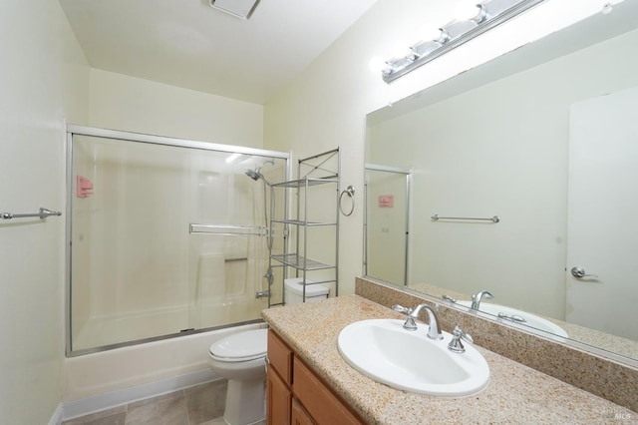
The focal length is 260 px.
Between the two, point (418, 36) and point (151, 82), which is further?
point (151, 82)

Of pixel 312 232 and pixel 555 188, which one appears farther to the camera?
pixel 312 232

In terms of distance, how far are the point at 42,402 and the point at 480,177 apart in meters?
2.39

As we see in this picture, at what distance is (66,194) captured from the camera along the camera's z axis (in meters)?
1.73

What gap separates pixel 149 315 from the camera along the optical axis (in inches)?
96.0

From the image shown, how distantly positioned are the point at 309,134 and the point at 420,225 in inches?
49.5

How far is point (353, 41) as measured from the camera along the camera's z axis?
5.53 feet

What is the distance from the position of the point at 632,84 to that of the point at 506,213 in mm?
456

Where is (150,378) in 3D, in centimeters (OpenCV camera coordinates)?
(-120, 117, 187)

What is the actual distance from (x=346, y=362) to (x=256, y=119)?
288 cm

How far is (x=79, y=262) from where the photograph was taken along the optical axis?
6.24ft

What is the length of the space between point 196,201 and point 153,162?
0.53 metres

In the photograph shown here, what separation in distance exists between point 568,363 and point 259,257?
228 cm

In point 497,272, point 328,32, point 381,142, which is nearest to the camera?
point 497,272

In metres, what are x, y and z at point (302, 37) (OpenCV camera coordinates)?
(-0.12, -1.22, 1.85)

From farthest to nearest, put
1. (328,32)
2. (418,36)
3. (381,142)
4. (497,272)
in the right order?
(328,32) → (381,142) → (418,36) → (497,272)

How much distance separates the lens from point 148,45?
6.49ft

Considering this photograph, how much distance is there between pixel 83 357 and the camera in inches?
67.5

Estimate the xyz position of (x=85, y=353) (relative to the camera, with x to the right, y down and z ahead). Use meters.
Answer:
(-1.54, 0.93, 1.74)

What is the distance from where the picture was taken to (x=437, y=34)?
1116 mm

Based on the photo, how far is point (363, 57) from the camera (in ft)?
5.24

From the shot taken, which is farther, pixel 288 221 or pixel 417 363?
pixel 288 221

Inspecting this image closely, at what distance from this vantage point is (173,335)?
2037 millimetres
